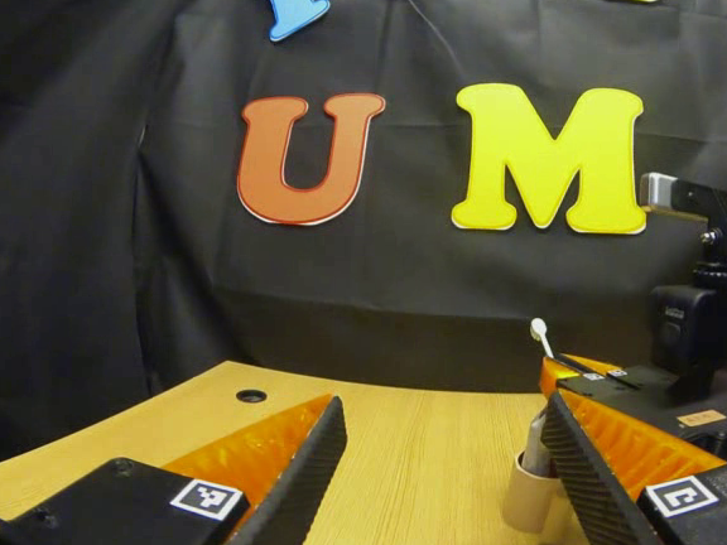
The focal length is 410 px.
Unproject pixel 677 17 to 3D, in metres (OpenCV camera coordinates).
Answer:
(0.614, -0.600, 0.474)

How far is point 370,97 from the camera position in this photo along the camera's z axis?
66.5cm

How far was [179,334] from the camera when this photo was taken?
768 millimetres

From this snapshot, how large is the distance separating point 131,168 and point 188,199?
0.155 meters

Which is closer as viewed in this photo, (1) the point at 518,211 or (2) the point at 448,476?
(2) the point at 448,476

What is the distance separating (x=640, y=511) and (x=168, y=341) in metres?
0.859

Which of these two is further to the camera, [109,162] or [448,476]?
[109,162]

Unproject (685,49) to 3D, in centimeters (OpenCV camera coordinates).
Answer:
(60.5, -49.4, 47.8)

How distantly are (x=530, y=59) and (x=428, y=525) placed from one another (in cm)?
78.5

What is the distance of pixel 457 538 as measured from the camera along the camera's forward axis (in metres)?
0.294

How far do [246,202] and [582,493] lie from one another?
28.69 inches

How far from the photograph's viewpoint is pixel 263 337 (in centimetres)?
74.0

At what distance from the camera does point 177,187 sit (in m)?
0.710

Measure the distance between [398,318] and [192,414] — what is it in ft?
1.234

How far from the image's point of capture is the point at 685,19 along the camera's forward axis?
1.536 ft

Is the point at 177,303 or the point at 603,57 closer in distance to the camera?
the point at 603,57

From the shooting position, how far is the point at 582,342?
0.592 meters

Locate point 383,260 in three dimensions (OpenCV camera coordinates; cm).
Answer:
(3.2, -2.2, 66.6)

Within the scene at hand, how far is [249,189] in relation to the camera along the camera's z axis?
722 millimetres

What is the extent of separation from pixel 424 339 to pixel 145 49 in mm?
874

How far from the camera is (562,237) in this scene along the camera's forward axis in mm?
583
